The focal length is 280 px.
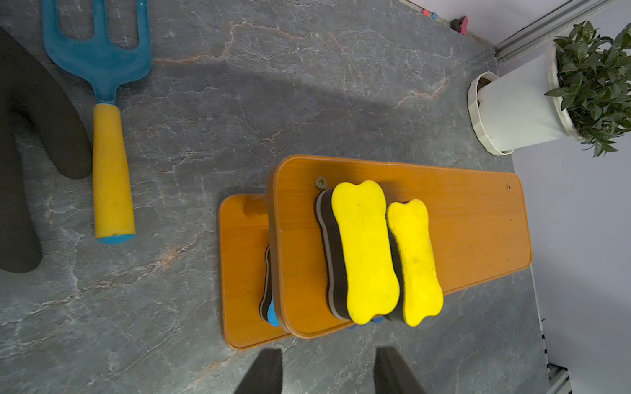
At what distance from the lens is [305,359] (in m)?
0.296

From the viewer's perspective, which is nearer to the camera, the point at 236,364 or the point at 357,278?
the point at 357,278

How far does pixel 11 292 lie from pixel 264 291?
0.585 feet

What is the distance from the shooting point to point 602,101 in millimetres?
397

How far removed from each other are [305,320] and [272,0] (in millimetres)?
346

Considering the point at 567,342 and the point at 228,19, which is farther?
the point at 567,342

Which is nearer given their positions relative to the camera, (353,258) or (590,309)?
(353,258)

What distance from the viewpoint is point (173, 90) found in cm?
27.1

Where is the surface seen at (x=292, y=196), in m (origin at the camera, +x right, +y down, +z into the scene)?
(-0.012, 0.000, 0.157)

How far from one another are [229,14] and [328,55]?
12.9cm

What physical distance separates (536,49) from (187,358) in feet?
2.794

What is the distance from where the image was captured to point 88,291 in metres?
0.217

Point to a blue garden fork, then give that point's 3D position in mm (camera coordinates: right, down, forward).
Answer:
(106, 63), at (-170, -102, 237)

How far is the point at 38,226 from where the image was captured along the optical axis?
20.9cm

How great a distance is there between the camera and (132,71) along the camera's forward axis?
246mm

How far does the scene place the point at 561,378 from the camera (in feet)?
1.940

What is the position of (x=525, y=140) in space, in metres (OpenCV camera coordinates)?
(0.388, -0.098, 0.509)

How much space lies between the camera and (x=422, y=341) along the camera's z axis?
389 mm
